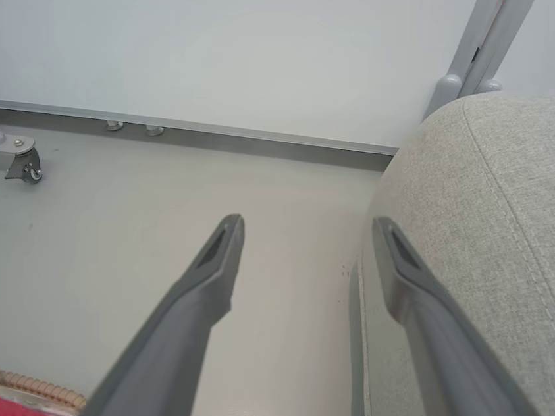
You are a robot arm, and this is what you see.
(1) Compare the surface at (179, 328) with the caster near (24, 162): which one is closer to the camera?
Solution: the surface at (179, 328)
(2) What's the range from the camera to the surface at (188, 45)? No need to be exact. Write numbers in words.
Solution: fifty-nine centimetres
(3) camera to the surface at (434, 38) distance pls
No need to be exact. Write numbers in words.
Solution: fifty-one centimetres
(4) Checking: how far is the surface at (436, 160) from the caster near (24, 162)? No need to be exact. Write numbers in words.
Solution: seventy-four centimetres
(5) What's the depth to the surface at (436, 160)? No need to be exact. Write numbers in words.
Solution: twenty-six centimetres
